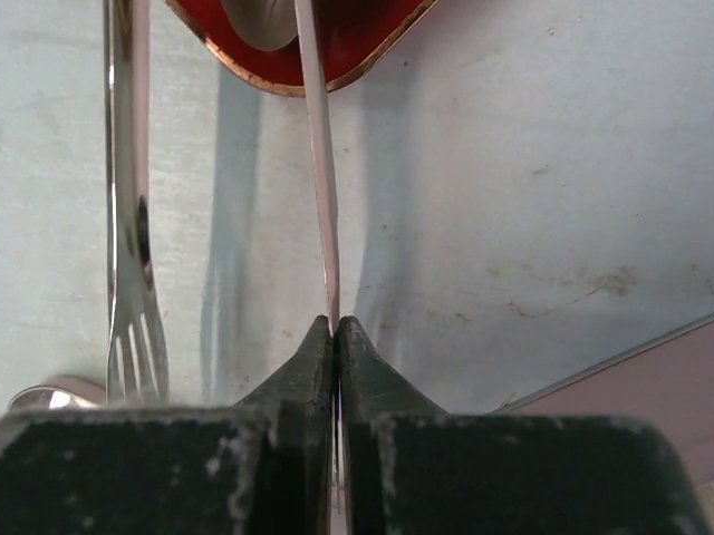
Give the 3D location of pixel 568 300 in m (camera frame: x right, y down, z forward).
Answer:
(0.072, 0.011, 0.167)

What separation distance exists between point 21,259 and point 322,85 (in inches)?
5.21

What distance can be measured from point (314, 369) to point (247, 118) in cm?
9.4

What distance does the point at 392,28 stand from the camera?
128 millimetres

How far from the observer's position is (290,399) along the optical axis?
8.2 cm

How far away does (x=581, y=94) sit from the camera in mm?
149

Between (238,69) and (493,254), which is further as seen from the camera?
(493,254)

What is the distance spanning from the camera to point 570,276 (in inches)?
6.51

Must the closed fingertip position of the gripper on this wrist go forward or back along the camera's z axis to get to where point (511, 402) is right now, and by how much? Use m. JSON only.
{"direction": "forward", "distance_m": 0.031}

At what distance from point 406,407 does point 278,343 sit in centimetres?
10.7

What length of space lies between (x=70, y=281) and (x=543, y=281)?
0.563ft

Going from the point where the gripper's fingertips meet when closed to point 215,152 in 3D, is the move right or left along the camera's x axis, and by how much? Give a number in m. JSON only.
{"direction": "left", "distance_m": 0.041}

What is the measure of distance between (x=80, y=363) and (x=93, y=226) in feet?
0.189

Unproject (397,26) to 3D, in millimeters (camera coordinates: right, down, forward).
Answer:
(11, -64, 127)

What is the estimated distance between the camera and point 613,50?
0.145m

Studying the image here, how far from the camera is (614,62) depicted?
14.6cm

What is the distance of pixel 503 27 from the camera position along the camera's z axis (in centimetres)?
14.4

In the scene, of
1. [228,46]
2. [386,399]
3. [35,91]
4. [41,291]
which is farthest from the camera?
[41,291]

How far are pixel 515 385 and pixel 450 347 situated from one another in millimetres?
29

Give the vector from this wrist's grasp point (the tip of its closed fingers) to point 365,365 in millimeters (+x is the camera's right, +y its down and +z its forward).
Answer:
(8, 2, -49)

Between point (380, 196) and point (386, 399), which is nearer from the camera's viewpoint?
point (386, 399)

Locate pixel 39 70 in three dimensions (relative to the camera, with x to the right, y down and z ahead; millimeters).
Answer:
(-106, -66, 155)

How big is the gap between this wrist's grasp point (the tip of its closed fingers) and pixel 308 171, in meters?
0.052

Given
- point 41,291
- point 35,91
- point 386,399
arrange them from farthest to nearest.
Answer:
point 41,291
point 35,91
point 386,399

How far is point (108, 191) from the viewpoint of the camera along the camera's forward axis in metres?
0.162

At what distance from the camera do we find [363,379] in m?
0.093
